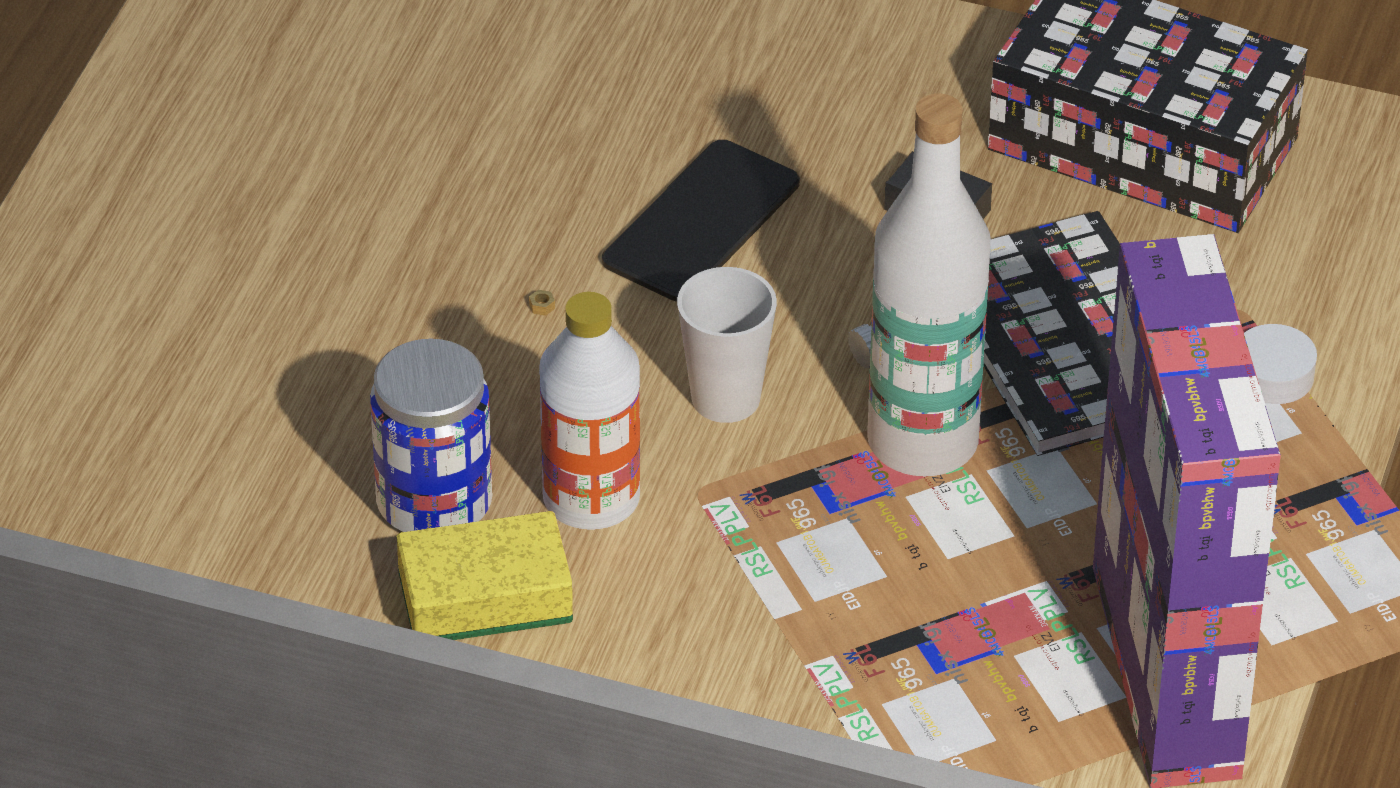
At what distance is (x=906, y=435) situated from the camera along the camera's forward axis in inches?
139.93

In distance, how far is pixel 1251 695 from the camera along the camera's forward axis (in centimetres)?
333.3

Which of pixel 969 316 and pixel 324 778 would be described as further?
pixel 969 316

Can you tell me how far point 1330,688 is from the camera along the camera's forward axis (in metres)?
4.511

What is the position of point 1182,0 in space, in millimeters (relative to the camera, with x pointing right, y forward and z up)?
(468, 5133, 382)

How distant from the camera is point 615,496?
11.572ft

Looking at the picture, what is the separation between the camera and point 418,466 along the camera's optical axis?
3482 mm

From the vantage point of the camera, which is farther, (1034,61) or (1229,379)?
(1034,61)

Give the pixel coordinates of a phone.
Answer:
(700, 218)

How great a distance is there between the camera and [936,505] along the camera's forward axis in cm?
356.0

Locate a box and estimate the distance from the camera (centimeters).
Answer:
(1184,509), 320.0 centimeters

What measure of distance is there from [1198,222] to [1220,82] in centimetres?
10.2

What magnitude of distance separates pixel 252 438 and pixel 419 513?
155mm

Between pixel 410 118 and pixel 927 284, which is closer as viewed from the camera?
pixel 927 284

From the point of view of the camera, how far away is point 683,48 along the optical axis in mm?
3883

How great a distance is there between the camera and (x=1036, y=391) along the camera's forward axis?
3.615 m

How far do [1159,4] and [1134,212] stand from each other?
153 millimetres

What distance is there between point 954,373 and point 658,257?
295mm

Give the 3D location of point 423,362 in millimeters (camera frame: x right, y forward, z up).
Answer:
(-182, 3484, 21)
